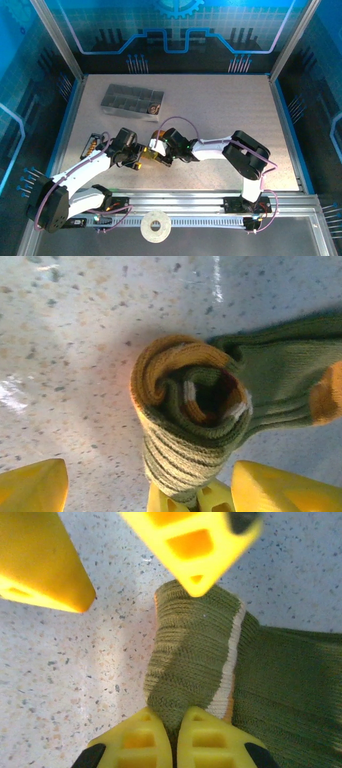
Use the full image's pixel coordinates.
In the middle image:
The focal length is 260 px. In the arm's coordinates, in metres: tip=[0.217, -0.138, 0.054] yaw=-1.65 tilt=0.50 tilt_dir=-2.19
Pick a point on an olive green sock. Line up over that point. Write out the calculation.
Olive green sock: at (199, 419)
Where the gripper would land: (108, 393)
Gap right in the picture ≈ 0.027 m
Gap up in the picture ≈ 0.006 m (as if seen from straight overhead; perspective puts the point's pixel below the landing spot)
Picture right, in the arm's axes = (cos(yaw), sin(yaw)) = (cos(-1.65), sin(-1.65)) = (-0.079, -0.997)
Picture up, in the arm's axes = (-sin(yaw), cos(yaw)) = (0.997, -0.079)
Move = gap right × picture right + gap up × picture up = 0.027 × (-0.079, -0.997) + 0.006 × (0.997, -0.079) = (0.004, -0.027) m
New position = tip + move = (0.217, -0.138) + (0.004, -0.027) = (0.221, -0.165) m
Length of the move = √(0.004² + (-0.027)²) = 0.027 m
Lined up before moving (within 0.02 m)? 0.027 ≥ 0.02, so no
